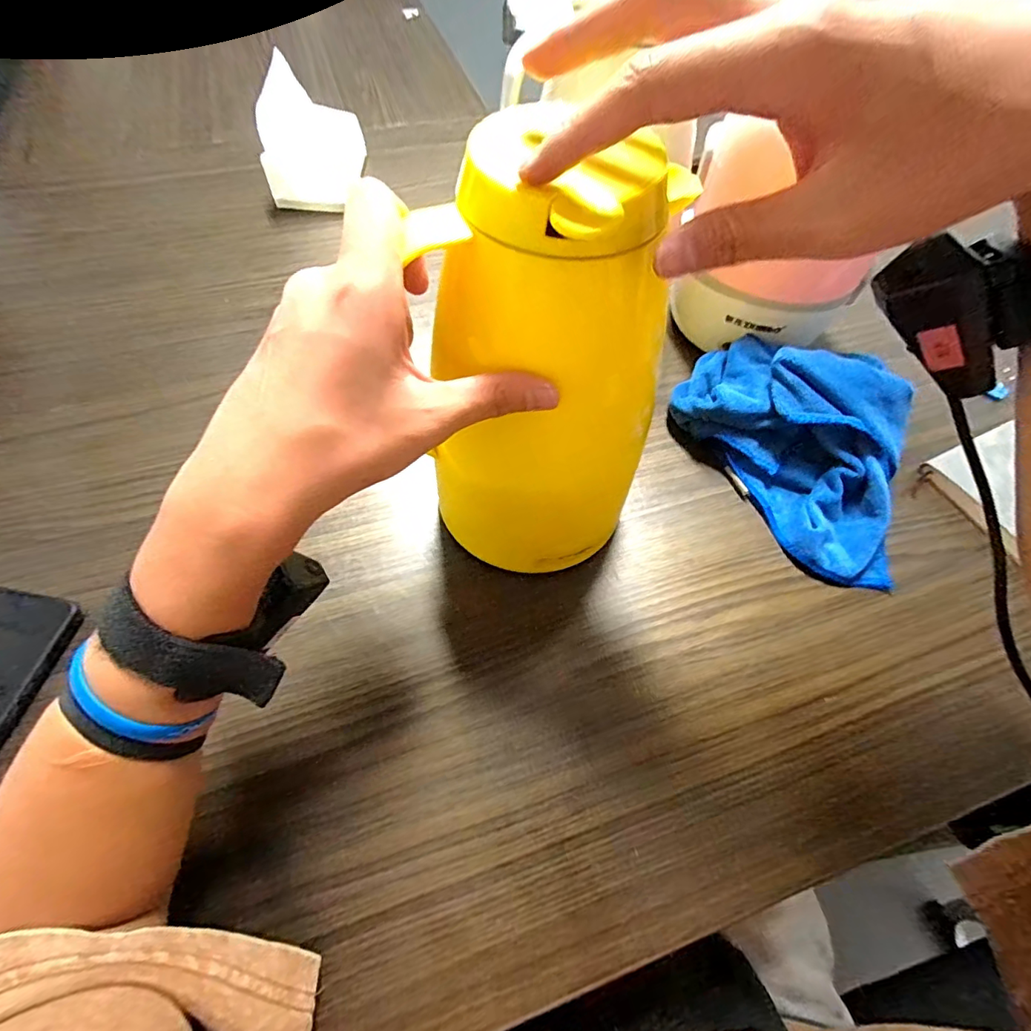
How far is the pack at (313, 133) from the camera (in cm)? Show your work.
Endpoints: (277, 47), (278, 209)
Actual span ~ 20.1 cm
Apparent span = sqrt((278 - 277)**2 + (209 - 47)**2) = 162 px
Focal length ~ 510 px
Distance from the camera = focal length * actual span / apparent span = 510 * 20.1 / 162 = 63.3 cm
